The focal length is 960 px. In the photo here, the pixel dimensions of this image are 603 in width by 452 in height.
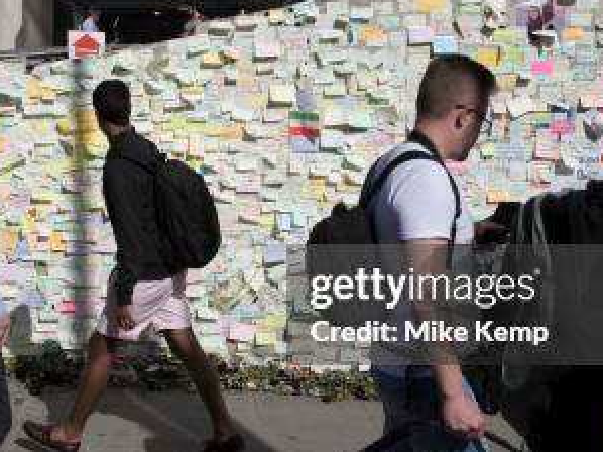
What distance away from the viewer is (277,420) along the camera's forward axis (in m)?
5.26

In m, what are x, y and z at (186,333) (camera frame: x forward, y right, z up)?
(4.60, -0.55, -0.52)

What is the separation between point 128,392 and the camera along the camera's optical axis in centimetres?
559

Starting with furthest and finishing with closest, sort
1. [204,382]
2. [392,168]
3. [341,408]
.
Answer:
[341,408], [204,382], [392,168]

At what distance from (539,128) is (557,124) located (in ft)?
0.34

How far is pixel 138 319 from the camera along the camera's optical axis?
440 cm

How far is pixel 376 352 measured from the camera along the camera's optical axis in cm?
295

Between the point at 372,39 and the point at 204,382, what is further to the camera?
the point at 372,39

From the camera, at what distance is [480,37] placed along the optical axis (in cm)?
576

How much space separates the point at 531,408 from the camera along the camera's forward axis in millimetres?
2232

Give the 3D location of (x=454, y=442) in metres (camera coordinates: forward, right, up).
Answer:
(2.70, 0.41, -0.58)

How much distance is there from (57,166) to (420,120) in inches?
135

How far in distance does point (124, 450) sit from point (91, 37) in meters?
4.03

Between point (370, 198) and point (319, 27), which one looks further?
point (319, 27)

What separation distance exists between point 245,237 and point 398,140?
1080mm

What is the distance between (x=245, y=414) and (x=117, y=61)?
2.19 m

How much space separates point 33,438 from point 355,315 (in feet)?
7.99

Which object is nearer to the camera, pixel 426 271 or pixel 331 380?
pixel 426 271

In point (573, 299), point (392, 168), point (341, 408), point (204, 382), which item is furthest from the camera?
point (341, 408)

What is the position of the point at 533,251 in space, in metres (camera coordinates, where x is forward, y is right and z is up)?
(2.34, 0.53, -0.06)

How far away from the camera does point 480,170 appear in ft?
19.1

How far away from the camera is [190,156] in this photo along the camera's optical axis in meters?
5.74

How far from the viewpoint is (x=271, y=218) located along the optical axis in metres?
5.82
